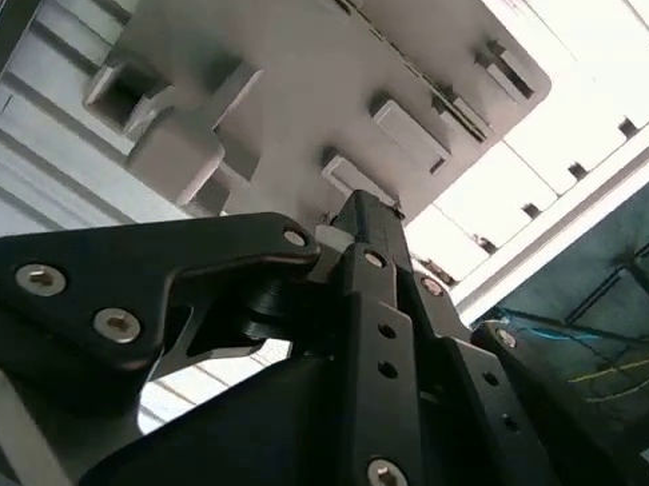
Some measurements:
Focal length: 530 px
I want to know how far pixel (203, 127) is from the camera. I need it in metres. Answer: 0.213m
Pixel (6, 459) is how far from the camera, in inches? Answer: 3.2in
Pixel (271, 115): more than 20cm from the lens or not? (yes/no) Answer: yes
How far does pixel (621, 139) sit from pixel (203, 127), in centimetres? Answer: 27.8cm
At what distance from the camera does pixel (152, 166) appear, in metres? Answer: 0.208m
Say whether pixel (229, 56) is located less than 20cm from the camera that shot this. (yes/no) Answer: no
